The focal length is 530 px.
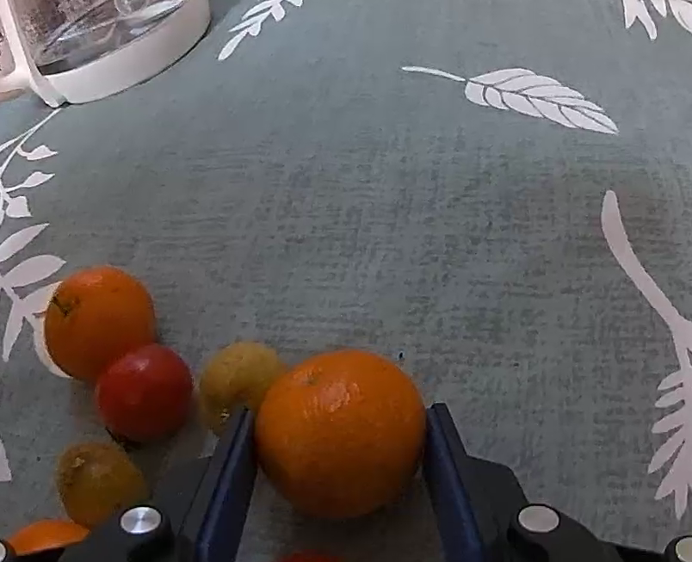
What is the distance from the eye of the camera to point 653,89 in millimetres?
214

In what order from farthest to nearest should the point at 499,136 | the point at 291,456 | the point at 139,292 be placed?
the point at 499,136 → the point at 139,292 → the point at 291,456

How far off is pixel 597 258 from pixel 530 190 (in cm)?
3.8

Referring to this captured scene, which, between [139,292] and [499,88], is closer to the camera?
[139,292]

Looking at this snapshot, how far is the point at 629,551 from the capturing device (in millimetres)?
72

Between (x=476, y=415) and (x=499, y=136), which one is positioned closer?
(x=476, y=415)

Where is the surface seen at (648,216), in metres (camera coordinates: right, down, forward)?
(0.106, -0.023, 0.163)

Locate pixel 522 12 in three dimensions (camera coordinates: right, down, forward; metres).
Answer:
(0.107, -0.163, 0.280)

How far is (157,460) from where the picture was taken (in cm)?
14.4

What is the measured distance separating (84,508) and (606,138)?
0.733ft

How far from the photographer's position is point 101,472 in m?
0.122

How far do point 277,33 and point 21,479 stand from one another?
29.7 centimetres

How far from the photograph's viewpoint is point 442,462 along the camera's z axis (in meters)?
0.099

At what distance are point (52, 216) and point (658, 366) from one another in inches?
10.38

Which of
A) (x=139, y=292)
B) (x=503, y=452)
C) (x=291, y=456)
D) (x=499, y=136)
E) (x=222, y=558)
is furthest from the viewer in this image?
(x=499, y=136)

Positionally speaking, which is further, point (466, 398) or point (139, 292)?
point (139, 292)

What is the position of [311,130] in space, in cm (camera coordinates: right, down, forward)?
(-1.6, -6.8, 23.2)

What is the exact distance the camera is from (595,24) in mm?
262

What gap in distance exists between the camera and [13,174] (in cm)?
27.8

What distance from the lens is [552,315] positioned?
0.148 m

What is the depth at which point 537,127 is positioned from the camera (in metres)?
0.203

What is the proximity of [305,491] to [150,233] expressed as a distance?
0.142 m

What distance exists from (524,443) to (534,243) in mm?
69
